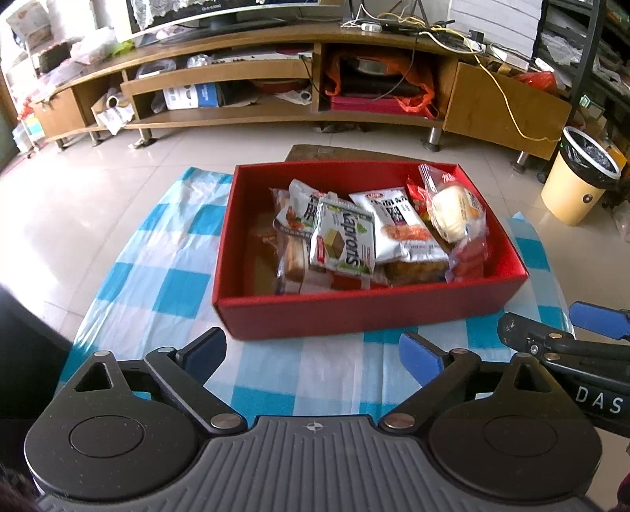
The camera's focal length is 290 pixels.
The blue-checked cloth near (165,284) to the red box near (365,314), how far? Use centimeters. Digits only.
21.5
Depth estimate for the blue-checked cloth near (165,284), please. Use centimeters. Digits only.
29.5
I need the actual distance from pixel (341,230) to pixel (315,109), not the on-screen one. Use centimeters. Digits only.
71.9
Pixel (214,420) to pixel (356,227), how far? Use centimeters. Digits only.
23.4
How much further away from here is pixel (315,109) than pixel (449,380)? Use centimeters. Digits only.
74.5
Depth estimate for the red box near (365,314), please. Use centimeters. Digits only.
23.7
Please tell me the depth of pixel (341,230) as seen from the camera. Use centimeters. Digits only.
26.5
